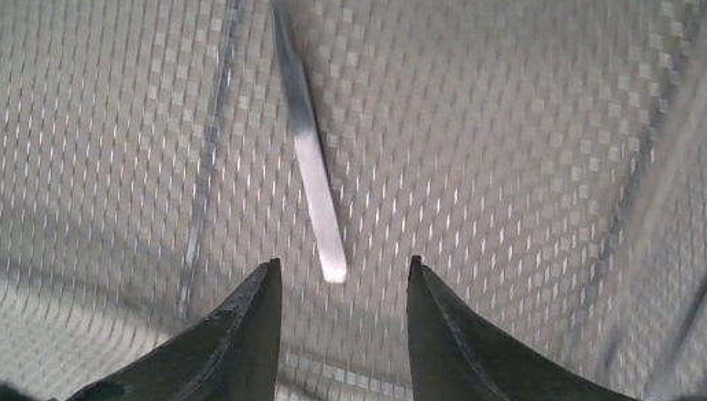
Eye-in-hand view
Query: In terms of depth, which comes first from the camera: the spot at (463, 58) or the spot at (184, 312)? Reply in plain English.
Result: Closer: the spot at (463, 58)
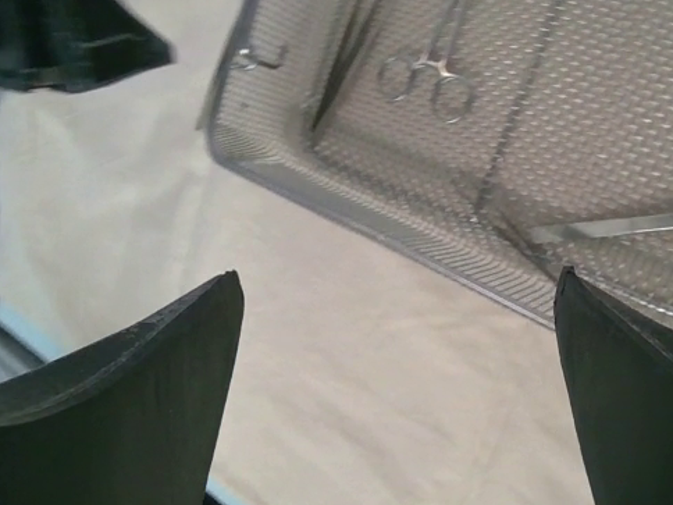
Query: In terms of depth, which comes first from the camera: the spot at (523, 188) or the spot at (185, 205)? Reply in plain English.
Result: Closer: the spot at (523, 188)
